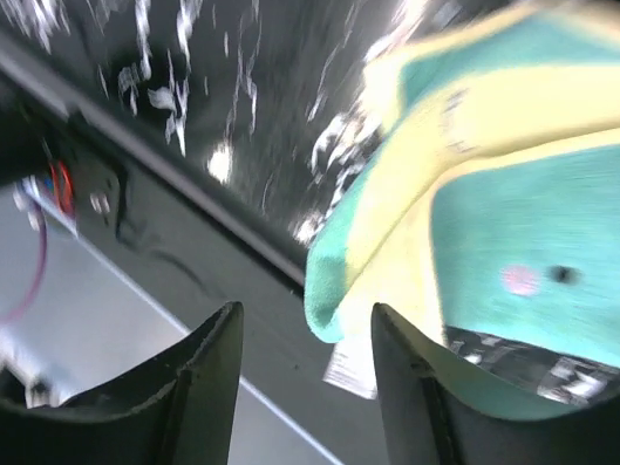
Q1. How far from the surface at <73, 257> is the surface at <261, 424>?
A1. 24.7 centimetres

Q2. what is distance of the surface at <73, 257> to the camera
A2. It's about 45.3 centimetres away.

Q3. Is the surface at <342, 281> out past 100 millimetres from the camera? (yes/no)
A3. yes

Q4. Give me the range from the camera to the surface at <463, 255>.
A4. It's about 22.3 centimetres away.

